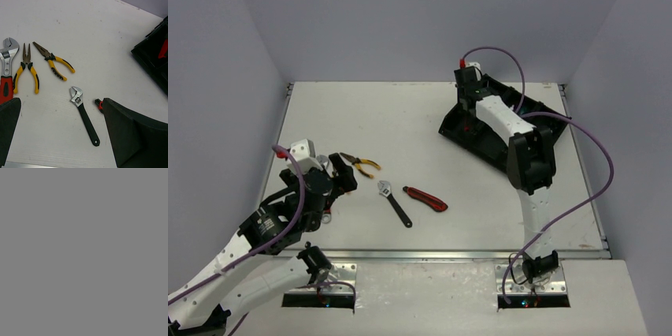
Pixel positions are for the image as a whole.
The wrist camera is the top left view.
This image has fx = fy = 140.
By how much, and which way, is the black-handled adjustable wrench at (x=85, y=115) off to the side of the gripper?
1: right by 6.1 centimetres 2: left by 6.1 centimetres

1

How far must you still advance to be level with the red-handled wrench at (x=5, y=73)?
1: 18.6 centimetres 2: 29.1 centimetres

1

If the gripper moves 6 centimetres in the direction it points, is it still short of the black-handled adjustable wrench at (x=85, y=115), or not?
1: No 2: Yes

2

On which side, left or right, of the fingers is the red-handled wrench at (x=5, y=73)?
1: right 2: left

2

